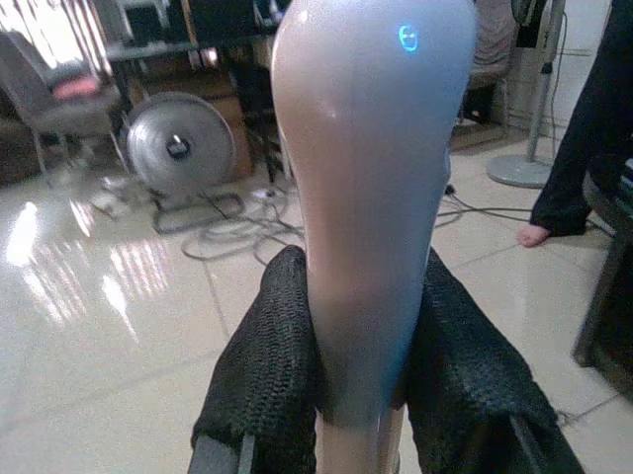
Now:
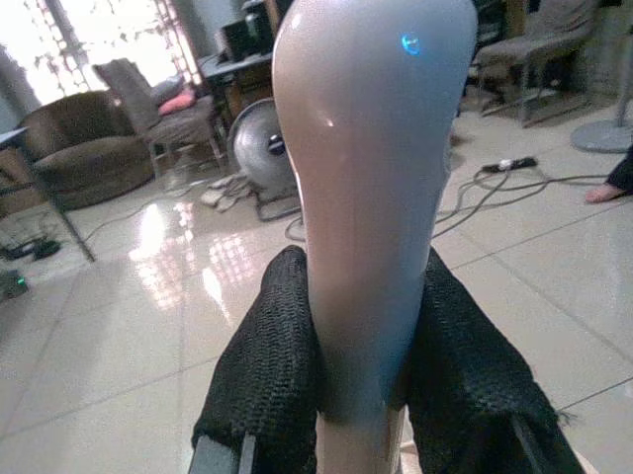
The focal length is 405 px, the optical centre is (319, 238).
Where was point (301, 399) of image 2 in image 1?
on the gripper
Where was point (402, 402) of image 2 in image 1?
on the gripper
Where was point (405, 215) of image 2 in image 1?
on the gripper
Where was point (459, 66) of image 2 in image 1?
on the gripper
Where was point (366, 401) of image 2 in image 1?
on the gripper
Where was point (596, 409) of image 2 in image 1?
hidden
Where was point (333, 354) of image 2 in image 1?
on the gripper
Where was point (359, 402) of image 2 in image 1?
on the gripper
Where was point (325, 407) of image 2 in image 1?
on the gripper
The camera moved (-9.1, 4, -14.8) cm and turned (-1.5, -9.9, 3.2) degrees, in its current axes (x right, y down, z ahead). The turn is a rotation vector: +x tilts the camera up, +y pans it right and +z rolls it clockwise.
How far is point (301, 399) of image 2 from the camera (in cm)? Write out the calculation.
Match in image 1: it moves with the camera, so can't triangulate
Depth by eye ≈ 5.5 cm
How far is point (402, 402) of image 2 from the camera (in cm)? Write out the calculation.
Match in image 1: it moves with the camera, so can't triangulate
Depth by eye ≈ 7.6 cm
